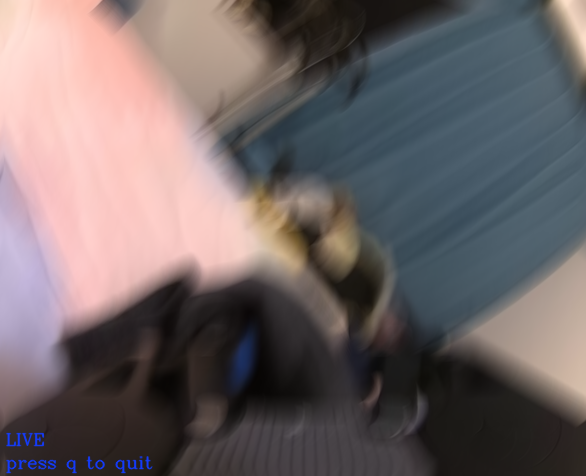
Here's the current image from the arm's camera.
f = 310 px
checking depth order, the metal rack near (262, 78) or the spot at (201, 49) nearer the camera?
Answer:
metal rack near (262, 78)
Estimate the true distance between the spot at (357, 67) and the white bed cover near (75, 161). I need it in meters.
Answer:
1.13
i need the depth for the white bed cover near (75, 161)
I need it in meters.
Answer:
0.20
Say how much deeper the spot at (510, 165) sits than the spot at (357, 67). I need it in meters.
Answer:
0.28
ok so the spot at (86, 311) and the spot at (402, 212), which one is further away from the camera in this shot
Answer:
spot at (402, 212)
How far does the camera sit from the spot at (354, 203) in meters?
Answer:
1.50
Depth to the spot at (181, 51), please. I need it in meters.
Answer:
1.26
